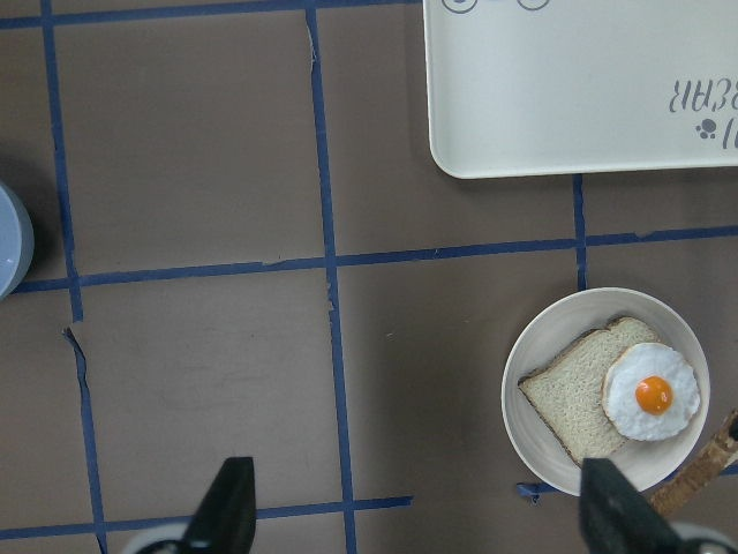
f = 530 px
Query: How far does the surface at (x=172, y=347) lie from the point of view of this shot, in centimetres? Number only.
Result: 50.8
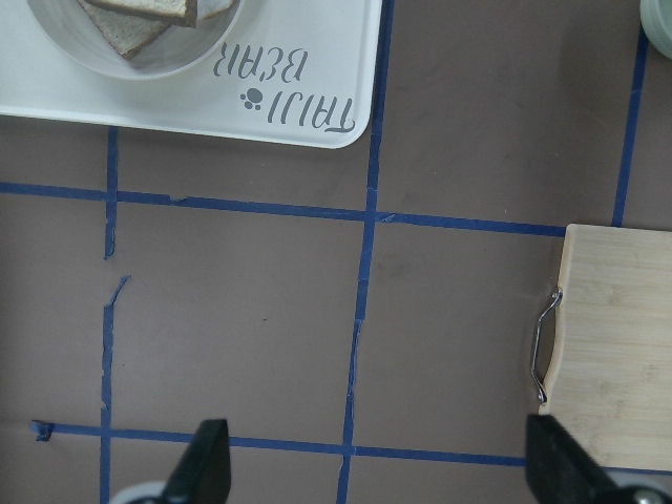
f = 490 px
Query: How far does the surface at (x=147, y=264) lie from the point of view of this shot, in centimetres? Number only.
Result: 46.7
